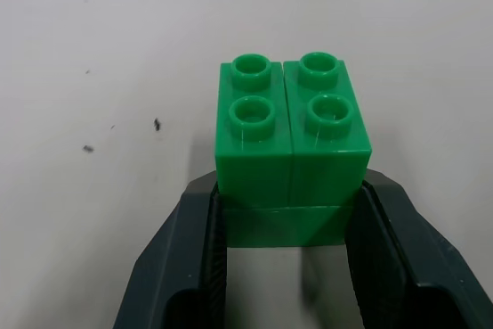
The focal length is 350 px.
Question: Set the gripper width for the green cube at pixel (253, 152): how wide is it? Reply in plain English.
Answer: About 0.017 m, judging by the image.

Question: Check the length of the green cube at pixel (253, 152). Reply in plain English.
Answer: Maybe 0.041 m.

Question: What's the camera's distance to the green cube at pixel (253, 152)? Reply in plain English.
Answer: Somewhere near 0.075 m.

